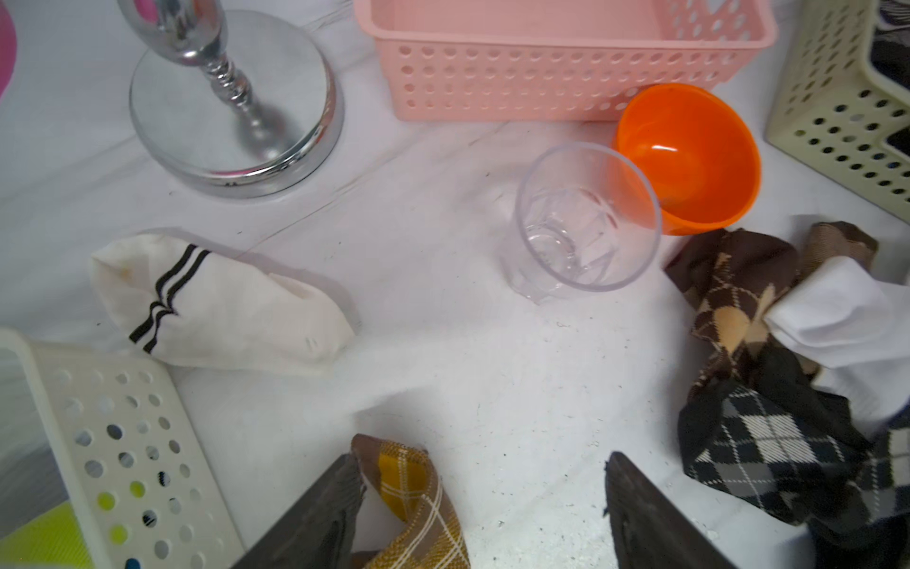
The planar move that aligns the end effector with the pink perforated plastic basket seen at x=478, y=60 is 6 mm right and 118 mm up.
Measured along the approach axis, the fingertips are short of the pink perforated plastic basket seen at x=478, y=60 by 198 mm.
Centering the tool tip on the orange bowl seen at x=684, y=137 calls for a sideways translation of 175 mm right.
The along-axis distance from the fingertips to the white basket seen at x=124, y=445 works out to 48 mm.
Centering the tool tip on the white basket seen at x=124, y=445 calls for a sideways translation of 175 mm left.
The estimated depth of the orange bowl seen at x=684, y=137 from the camera is 261 mm.
